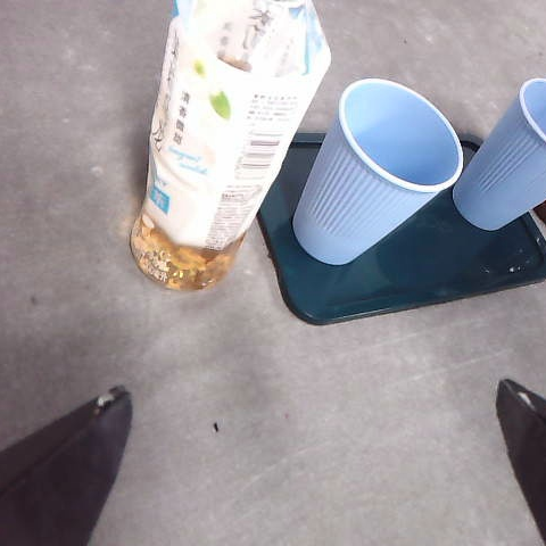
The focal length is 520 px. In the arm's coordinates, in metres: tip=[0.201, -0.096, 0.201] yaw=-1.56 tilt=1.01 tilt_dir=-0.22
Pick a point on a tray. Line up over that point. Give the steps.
Tray: at (437, 261)
Spot straight below the gripper: (191, 531)
Gap right in the picture ≈ 0.176 m
Gap up in the picture ≈ 0.212 m
Picture right, in the arm's axes = (cos(yaw), sin(yaw)) = (cos(-1.56), sin(-1.56)) = (0.011, -1.000)
Picture up, in the arm's axes = (-sin(yaw), cos(yaw)) = (1.000, 0.011)
Move = gap right · picture right + gap up · picture up = 0.176 · (0.011, -1.000) + 0.212 · (1.000, 0.011) = (0.214, -0.174) m
New position = tip + move = (0.201, -0.096) + (0.214, -0.174) = (0.415, -0.270) m
Distance to move = √(0.214² + (-0.174)²) = 0.276 m
Lined up before moving (within 0.02 m)? 0.276 ≥ 0.02, so no
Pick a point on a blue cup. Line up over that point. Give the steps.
Blue cup: at (389, 154)
Spot straight below the gripper: (191, 531)
Gap right in the picture ≈ 0.096 m
Gap up in the picture ≈ 0.234 m
Picture right, in the arm's axes = (cos(yaw), sin(yaw)) = (cos(-1.56), sin(-1.56)) = (0.011, -1.000)
Picture up, in the arm's axes = (-sin(yaw), cos(yaw)) = (1.000, 0.011)
Move = gap right · picture right + gap up · picture up = 0.096 · (0.011, -1.000) + 0.234 · (1.000, 0.011) = (0.235, -0.093) m
New position = tip + move = (0.201, -0.096) + (0.235, -0.093) = (0.436, -0.189) m
Distance to move = √(0.235² + (-0.093)²) = 0.253 m
Lined up before moving (within 0.02 m)? 0.253 ≥ 0.02, so no
